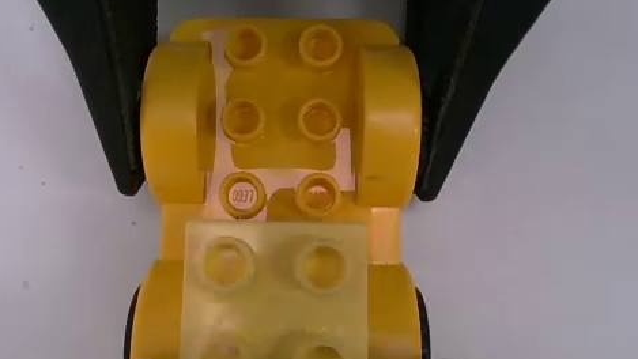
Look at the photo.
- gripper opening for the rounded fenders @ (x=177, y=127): 0.6 inches.
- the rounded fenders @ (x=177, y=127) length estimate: 1.3 inches.
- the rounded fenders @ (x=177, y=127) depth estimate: 4.0 inches.
